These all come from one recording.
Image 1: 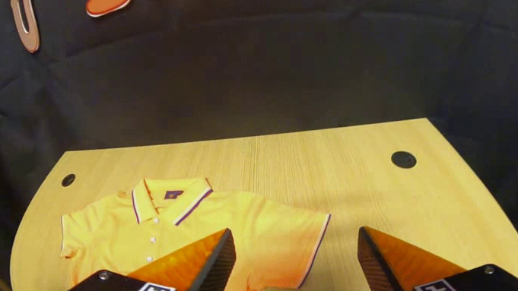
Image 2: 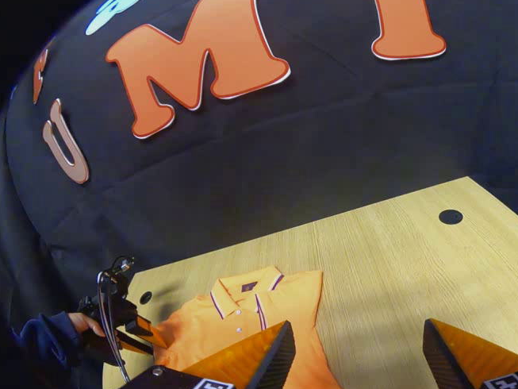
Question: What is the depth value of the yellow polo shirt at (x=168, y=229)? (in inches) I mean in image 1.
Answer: 14.8 in

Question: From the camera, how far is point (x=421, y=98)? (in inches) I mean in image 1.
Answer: 18.5 in

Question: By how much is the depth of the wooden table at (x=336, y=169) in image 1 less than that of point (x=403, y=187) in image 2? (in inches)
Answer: 3.8 in

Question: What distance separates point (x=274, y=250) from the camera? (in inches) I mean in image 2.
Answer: 23.3 in

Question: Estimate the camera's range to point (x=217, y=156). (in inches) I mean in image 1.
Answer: 21.3 in

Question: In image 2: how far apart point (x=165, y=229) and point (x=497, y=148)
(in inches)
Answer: 36.2 in

